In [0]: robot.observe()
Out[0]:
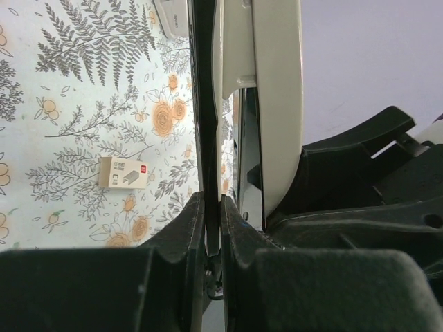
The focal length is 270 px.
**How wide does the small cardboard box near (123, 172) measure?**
~1.2 in.

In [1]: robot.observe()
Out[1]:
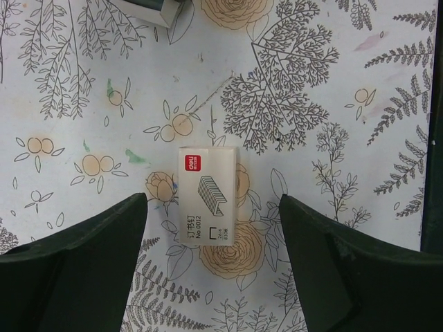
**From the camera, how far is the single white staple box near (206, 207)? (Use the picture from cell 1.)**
~5.8 in.

